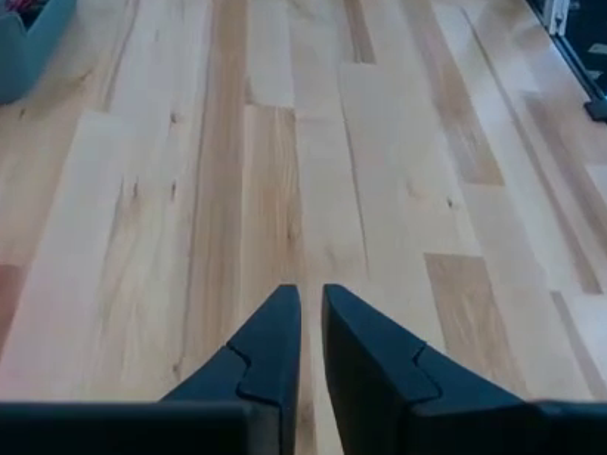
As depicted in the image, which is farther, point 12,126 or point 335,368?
point 12,126

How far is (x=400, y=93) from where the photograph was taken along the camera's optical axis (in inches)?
18.21

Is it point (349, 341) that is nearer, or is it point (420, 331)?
point (349, 341)

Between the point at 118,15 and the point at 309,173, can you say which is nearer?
the point at 309,173

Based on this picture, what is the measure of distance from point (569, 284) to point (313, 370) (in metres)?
0.20

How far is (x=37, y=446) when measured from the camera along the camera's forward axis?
0.113 ft

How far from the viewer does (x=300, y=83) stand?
0.45 m

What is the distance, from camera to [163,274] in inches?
11.78

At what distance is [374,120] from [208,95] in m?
0.15

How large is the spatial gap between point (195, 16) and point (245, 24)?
2.04 inches

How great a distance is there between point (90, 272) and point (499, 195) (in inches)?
12.47

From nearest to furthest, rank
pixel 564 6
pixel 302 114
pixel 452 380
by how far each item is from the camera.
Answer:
pixel 452 380, pixel 302 114, pixel 564 6

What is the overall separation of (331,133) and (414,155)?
72 mm

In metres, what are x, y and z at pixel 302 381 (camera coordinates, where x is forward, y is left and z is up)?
(0.275, 0.001, -0.088)

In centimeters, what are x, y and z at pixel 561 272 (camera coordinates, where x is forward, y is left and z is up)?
(36.2, -18.8, -3.3)

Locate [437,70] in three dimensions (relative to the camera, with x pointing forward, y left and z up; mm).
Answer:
(499, -137, 161)

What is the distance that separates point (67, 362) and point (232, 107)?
244 millimetres

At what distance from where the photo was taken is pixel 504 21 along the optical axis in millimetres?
590

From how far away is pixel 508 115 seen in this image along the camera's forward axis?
472 mm

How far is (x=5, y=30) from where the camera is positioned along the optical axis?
311 millimetres

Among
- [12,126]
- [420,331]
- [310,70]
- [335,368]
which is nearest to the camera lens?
[335,368]

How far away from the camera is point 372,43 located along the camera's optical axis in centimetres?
50.7

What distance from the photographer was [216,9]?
19.50 inches
